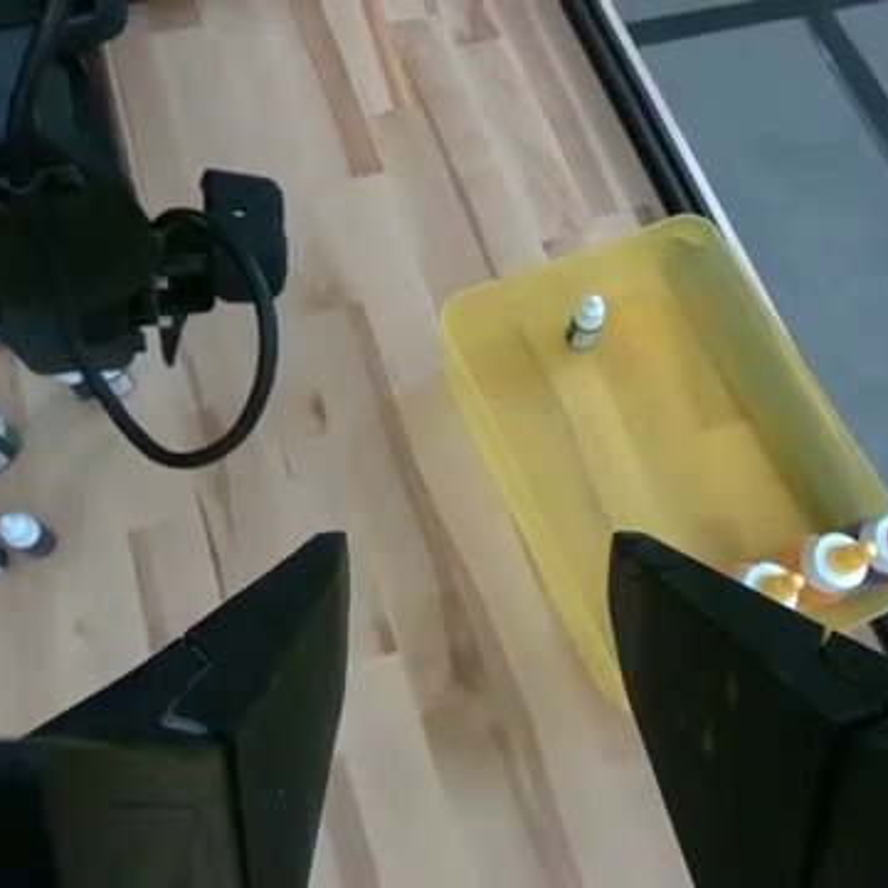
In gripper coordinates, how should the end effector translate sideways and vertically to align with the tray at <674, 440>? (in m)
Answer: Right 0.150 metres, down 0.125 metres
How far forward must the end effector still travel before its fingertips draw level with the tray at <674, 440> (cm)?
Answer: About 38.2 centimetres
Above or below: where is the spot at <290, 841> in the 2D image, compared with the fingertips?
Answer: Below
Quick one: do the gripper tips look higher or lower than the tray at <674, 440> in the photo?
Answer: Lower
